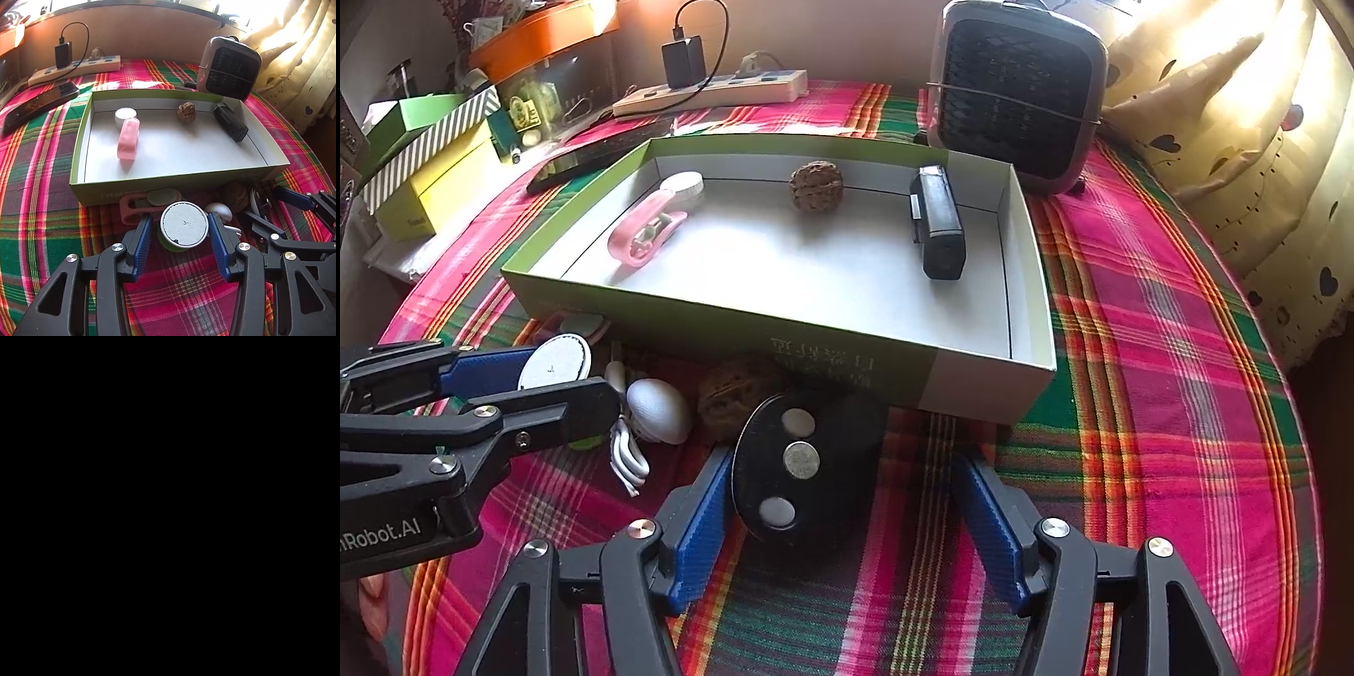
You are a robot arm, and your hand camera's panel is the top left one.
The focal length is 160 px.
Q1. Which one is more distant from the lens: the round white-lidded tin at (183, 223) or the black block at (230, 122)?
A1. The black block, by depth.

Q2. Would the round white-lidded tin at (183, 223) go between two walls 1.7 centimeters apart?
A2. no

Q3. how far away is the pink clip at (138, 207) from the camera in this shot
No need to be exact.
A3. The depth is 11 centimeters.

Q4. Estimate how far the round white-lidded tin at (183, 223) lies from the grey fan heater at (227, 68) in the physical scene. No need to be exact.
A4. About 28 centimeters.

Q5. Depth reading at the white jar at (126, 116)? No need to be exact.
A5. Looks like 17 centimeters.

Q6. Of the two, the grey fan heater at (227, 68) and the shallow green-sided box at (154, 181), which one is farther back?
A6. The farther one is the grey fan heater.

